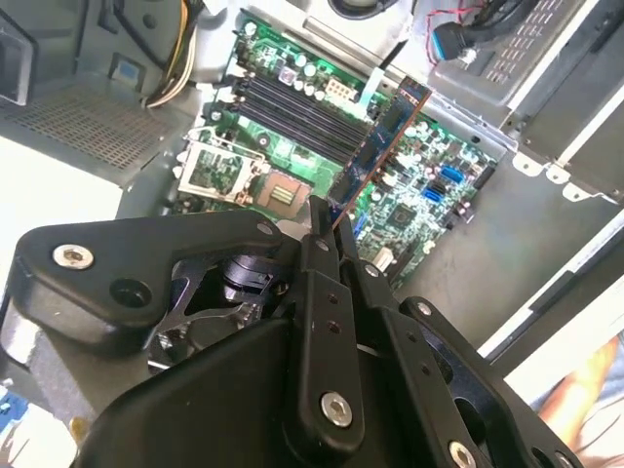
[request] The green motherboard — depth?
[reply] About 12.5 inches
